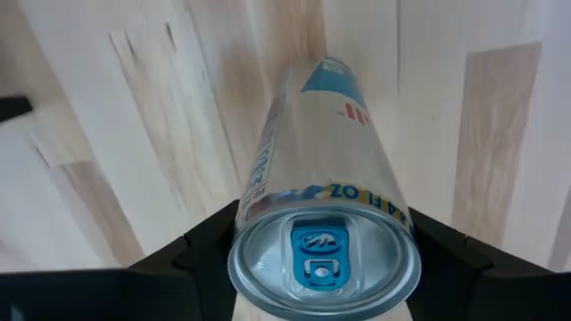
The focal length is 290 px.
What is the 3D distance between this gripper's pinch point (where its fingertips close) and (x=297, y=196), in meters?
0.038

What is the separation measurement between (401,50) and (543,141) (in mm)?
141

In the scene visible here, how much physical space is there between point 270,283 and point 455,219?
0.231 meters

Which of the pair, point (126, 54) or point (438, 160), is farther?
point (438, 160)

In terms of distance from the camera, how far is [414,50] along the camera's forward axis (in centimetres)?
20.1

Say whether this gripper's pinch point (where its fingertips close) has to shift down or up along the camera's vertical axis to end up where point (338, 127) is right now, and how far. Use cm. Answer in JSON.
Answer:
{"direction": "up", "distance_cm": 3.2}

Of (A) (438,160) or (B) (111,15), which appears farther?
(A) (438,160)

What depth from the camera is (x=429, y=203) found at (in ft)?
0.817

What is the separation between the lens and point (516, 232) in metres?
0.261

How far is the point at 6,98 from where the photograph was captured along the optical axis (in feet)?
0.647

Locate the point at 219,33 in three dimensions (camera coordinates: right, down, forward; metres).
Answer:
(-0.047, -0.088, 0.195)

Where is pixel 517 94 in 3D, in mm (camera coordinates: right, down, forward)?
(171, -52, 214)

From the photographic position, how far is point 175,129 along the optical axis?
22.2 cm

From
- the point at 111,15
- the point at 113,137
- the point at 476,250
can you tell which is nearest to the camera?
the point at 476,250

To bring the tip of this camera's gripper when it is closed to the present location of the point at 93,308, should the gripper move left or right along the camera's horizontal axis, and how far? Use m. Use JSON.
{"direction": "left", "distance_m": 0.035}

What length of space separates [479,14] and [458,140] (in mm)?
89

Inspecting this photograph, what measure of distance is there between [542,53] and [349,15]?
5.58 inches

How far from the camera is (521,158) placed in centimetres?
23.3

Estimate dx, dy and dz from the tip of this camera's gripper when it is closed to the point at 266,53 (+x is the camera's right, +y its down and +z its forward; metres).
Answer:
(-0.025, -0.096, 0.091)

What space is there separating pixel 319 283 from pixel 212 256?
0.032 metres

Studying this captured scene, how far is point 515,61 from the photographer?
205 millimetres

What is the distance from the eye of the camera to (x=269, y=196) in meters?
0.078

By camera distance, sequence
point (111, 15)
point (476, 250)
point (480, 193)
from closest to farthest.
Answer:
point (476, 250), point (111, 15), point (480, 193)

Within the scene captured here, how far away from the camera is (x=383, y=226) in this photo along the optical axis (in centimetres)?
7.6

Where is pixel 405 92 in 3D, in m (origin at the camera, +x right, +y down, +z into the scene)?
(0.087, -0.053, 0.213)

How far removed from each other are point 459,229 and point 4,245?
417mm
